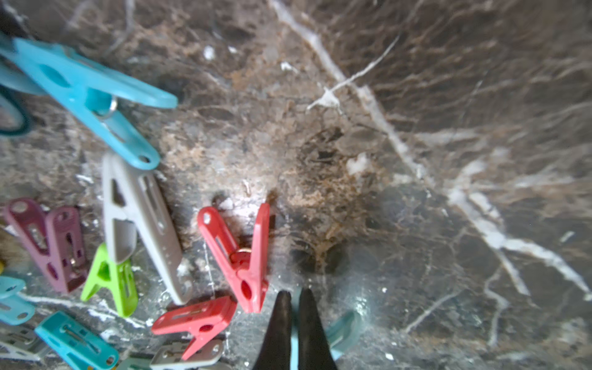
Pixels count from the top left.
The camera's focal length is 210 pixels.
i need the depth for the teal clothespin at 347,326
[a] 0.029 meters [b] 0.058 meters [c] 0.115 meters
[c]

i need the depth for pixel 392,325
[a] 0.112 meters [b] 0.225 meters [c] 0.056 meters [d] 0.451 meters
[a]

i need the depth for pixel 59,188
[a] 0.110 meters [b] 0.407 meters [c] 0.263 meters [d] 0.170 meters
[a]

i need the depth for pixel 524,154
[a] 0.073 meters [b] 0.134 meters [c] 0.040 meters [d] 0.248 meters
[a]

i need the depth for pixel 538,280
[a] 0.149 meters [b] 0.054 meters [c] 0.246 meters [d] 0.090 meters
[d]

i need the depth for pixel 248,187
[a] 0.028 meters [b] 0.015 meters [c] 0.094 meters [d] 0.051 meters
[c]

